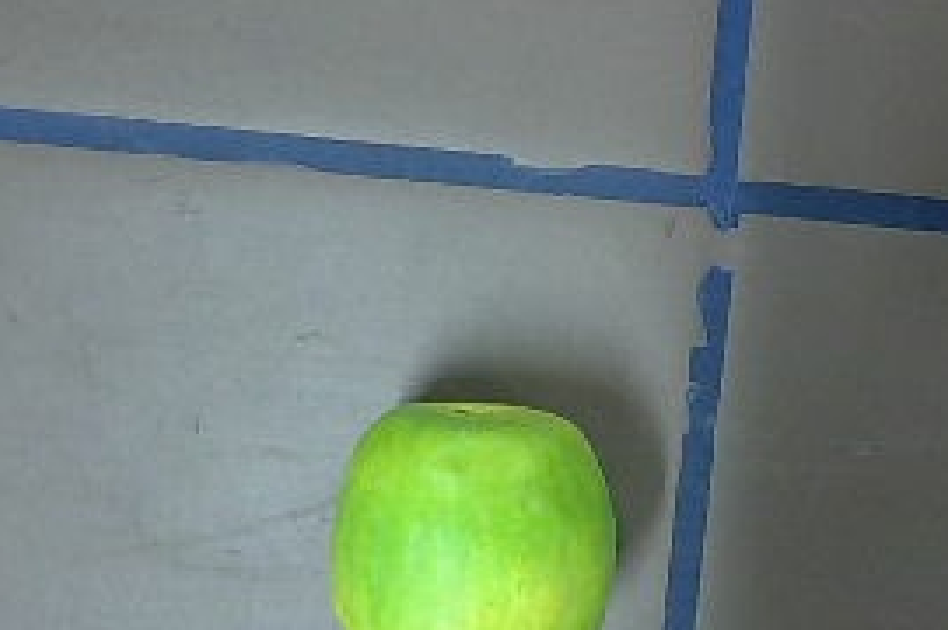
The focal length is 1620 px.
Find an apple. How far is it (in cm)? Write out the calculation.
Position in the image: (477, 512)
Opposite edges: (334, 539), (613, 539)
Span in pixels = 613 - 334 = 279 px
Actual span ≈ 7.6 cm
Distance from the camera = focal length × actual span / span in pixels = 1620 × 7.6 / 279 = 44.1 cm
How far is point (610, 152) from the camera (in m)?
0.481
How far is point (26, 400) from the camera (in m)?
0.491
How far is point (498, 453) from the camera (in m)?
0.439
